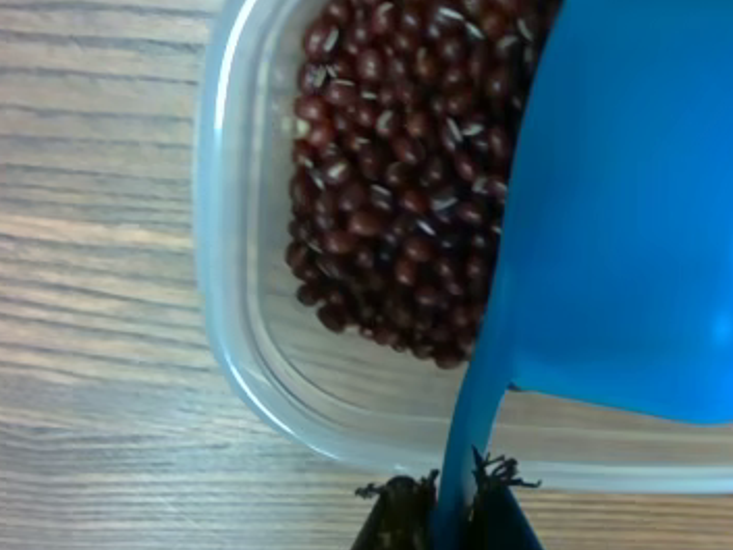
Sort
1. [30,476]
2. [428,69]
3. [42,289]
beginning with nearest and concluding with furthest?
[428,69] → [42,289] → [30,476]

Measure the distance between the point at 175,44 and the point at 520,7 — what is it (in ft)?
0.31

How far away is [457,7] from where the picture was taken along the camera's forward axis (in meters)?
0.13

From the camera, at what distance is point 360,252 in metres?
0.15

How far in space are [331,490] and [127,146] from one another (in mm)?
131

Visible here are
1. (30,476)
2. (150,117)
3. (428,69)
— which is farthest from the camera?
(30,476)

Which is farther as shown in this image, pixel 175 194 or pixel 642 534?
pixel 642 534

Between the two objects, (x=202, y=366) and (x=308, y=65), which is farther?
(x=202, y=366)

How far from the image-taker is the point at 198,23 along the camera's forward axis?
0.18m

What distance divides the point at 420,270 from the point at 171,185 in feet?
0.27

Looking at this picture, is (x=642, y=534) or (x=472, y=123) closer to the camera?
(x=472, y=123)

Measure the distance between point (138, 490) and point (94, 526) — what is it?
0.073ft

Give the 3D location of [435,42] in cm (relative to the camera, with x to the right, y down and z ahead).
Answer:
(1.4, -4.7, 13.5)

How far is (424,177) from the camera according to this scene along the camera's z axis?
146 millimetres

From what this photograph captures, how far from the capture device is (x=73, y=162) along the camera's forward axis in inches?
7.74

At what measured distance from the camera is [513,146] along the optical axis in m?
0.14

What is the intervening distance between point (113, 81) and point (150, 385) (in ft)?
0.31

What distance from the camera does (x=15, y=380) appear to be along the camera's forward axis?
22.6 cm

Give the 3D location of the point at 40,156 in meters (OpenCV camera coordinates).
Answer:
(-0.087, -0.032, 0.196)

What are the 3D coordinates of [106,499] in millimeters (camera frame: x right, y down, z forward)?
(-87, 76, 244)

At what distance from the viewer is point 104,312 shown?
0.21 metres

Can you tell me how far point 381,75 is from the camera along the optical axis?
0.14 meters

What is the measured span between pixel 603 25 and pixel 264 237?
76mm
